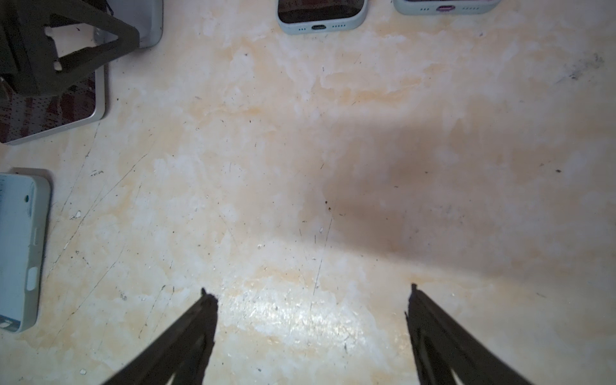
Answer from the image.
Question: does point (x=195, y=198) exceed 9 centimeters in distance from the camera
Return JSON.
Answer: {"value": true}

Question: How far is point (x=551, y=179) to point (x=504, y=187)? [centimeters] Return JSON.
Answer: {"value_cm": 2.7}

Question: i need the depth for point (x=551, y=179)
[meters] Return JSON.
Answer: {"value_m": 0.141}

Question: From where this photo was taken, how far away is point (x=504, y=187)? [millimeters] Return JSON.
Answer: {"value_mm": 146}

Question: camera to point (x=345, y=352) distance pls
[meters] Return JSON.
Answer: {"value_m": 0.160}

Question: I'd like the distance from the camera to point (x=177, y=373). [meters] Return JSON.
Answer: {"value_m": 0.077}

